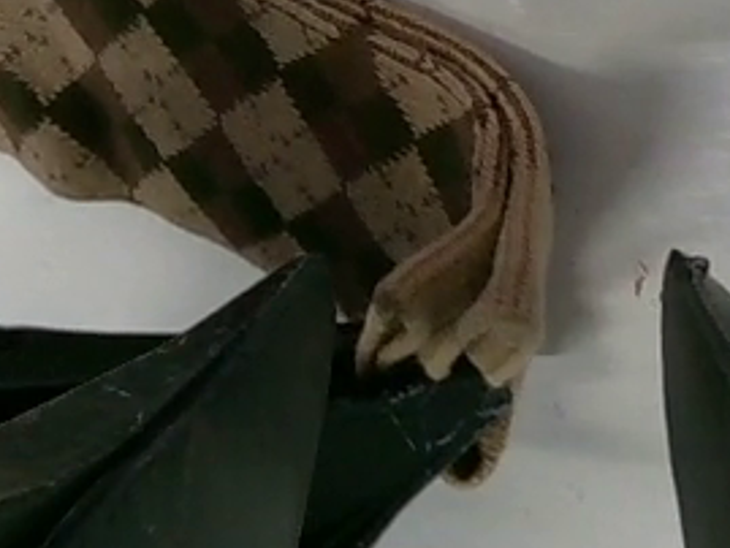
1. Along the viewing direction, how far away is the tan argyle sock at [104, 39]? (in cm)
around 20.5 centimeters
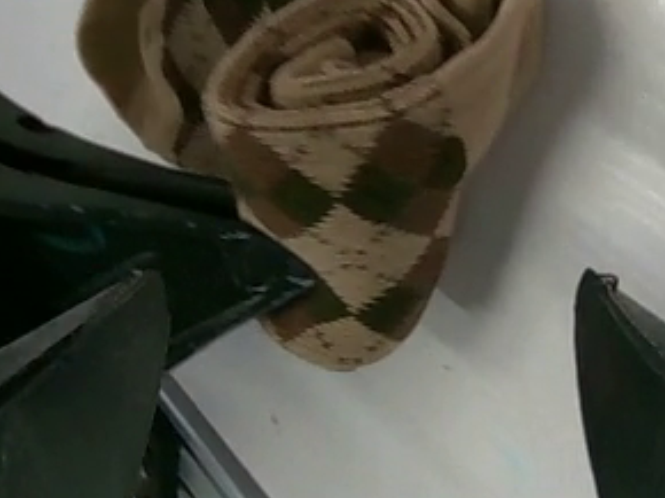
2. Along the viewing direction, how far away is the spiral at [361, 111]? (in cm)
around 16.3 centimeters
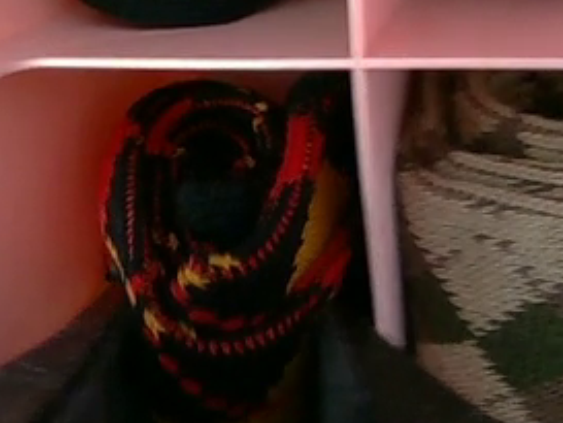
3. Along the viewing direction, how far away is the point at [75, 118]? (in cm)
around 14.1 centimeters
